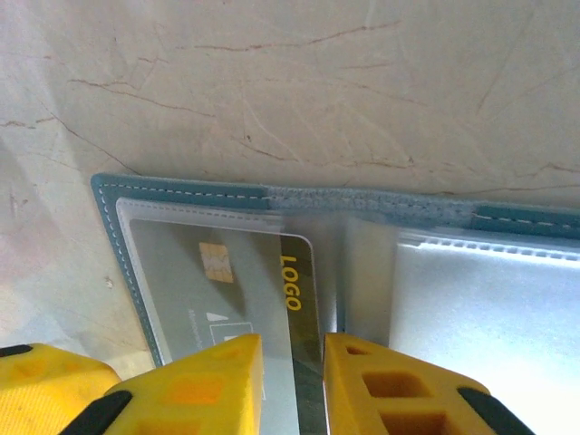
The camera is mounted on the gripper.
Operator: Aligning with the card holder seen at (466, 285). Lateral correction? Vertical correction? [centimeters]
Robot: Jog 3.7 cm right and 2.6 cm up.
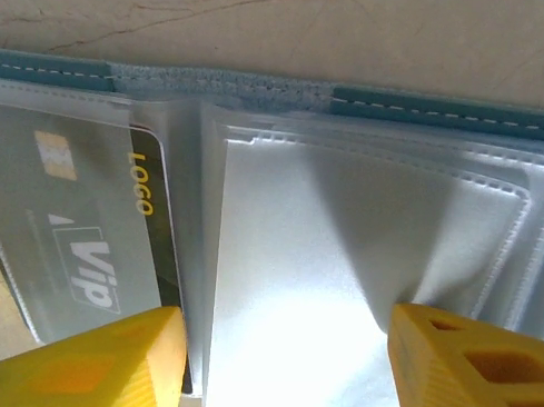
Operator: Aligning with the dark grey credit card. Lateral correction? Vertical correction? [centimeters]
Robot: Jog 4.8 cm left and 2.3 cm up.
